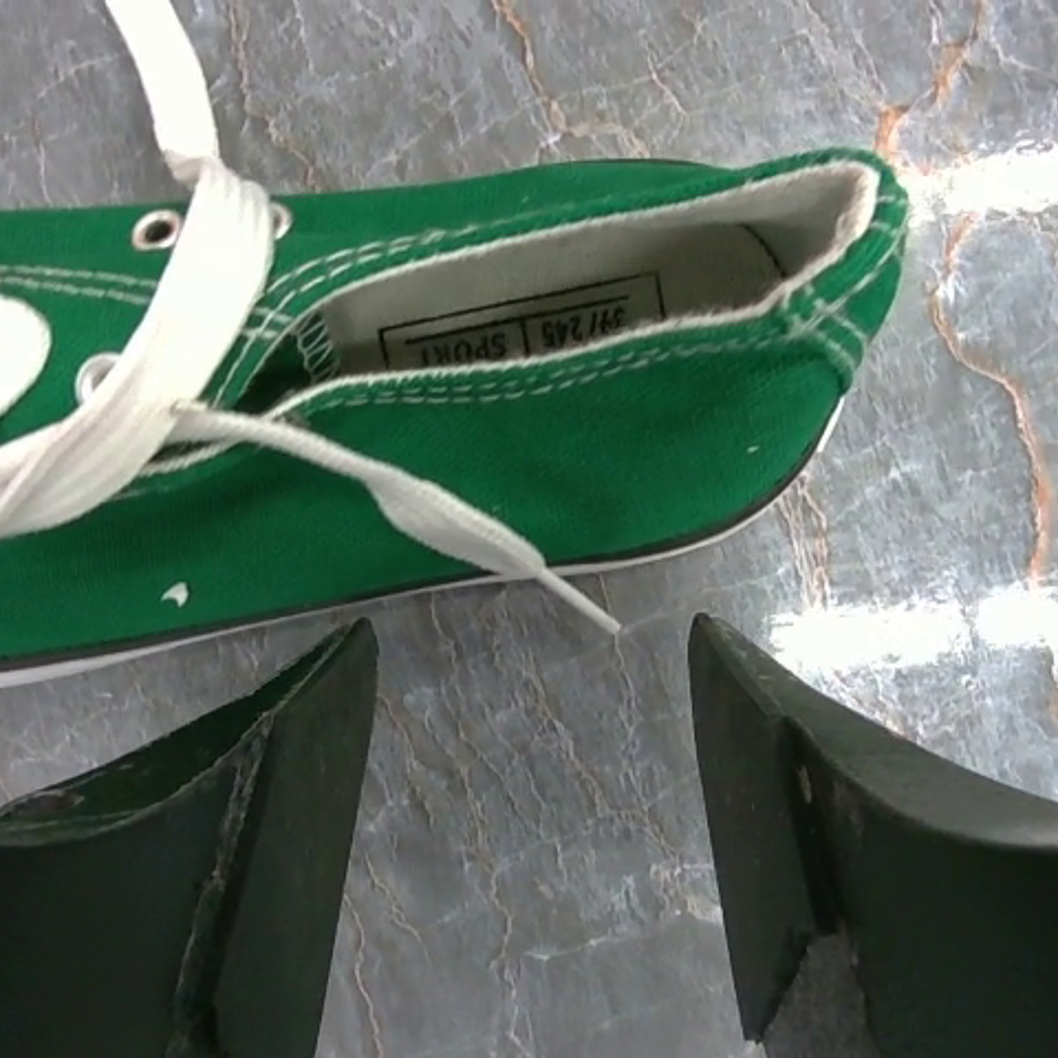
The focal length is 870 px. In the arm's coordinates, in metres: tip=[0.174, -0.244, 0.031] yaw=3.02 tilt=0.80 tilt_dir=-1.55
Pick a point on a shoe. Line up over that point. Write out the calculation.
Shoe: at (124, 430)
Where the gripper would land: (550, 615)
Offset right in the image ≈ -0.042 m
Offset up in the image ≈ 0.035 m
Image right, in the arm's axes = (cos(yaw), sin(yaw)) = (cos(3.02), sin(3.02)) = (-0.993, 0.121)
Image up, in the arm's axes = (-sin(yaw), cos(yaw)) = (-0.121, -0.993)
Move = offset right · image right + offset up · image up = -0.042 · (-0.993, 0.121) + 0.035 · (-0.121, -0.993) = (0.037, -0.040) m
Goal = tip + move = (0.174, -0.244) + (0.037, -0.040) = (0.211, -0.284) m
Length of the move = √(0.037² + (-0.040)²) = 0.054 m
Lined up to begin with (within 0.02 m)? 0.054 ≥ 0.02, so no
